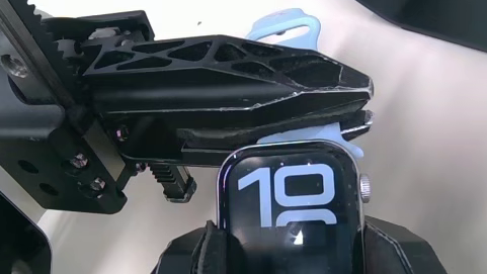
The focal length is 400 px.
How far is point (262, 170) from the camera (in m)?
0.094
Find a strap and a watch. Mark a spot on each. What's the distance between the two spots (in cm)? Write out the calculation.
Strap: pixel (283, 25), depth ~ 12.3 cm
Watch: pixel (293, 225), depth ~ 9.0 cm
Offset in the image plane ~ 6.0 cm
Depth offset = 12.3 - 9.0 = 3.3 cm
Straight-line distance = sqrt(offset in the image plane**2 + depth offset**2) = sqrt(6.0**2 + 3.3**2) = 6.8 cm
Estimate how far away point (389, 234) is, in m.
0.086
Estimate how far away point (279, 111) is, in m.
0.100
